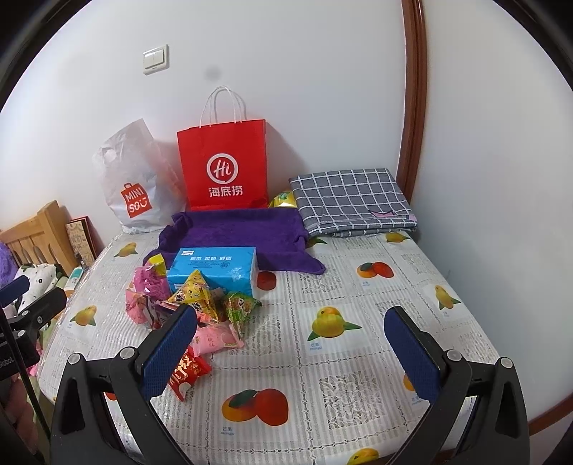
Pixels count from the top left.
Input: Looking from the camera, how much further away is the spot at (413, 180) than the spot at (360, 313)?
A: 0.078 metres B: 0.625 metres C: 0.313 metres D: 0.156 metres
Output: C
Input: Looking from the camera, how much further away is the spot at (371, 148) than the spot at (324, 338)?
A: 0.183 metres B: 0.618 metres C: 0.336 metres D: 1.134 metres
Output: C
Input: Looking from the camera, how much further away is the spot at (139, 283) than the spot at (301, 377)?
A: 0.276 metres B: 0.035 metres C: 0.138 metres D: 0.069 metres
Output: D
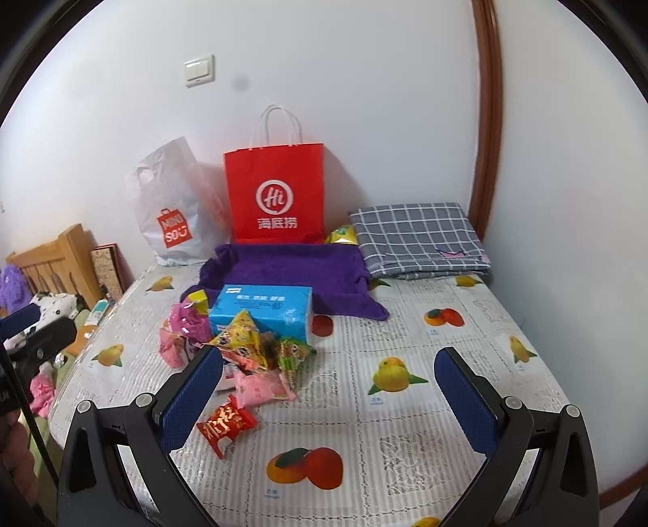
Input: Looking from the camera, how much further away is the spot at (178, 112) than the spot at (293, 472)?
A: 0.125 metres B: 0.187 metres C: 0.281 metres
Output: C
Input: Looking from the camera, how much further away is the spot at (229, 118) than the spot at (327, 440)?
A: 0.153 metres B: 0.279 metres
Output: B
Input: Looking from the camera, how much further away is the spot at (385, 294) than the spot at (226, 291)?
A: 0.061 metres B: 0.093 metres
Output: B
